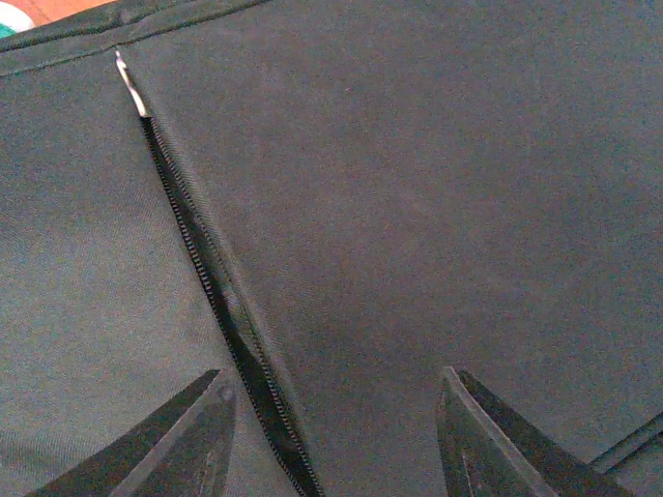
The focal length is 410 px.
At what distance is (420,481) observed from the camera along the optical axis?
0.170 m

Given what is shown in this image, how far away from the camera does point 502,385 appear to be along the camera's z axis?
0.188m

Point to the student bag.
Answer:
(435,207)

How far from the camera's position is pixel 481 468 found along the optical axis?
70 mm

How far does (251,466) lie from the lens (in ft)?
0.530

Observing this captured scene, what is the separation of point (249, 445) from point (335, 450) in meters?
0.035

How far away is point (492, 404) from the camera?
0.072m

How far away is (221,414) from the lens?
0.276ft

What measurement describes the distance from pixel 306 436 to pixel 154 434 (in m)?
0.117

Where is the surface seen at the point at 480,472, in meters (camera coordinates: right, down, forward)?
(0.026, 0.040, 0.071)

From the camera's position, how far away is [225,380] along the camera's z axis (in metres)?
0.087

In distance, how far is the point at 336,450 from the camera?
16.7 centimetres

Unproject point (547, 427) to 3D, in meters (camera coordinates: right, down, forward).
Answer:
(0.101, 0.084, 0.188)

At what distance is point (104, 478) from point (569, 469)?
61mm
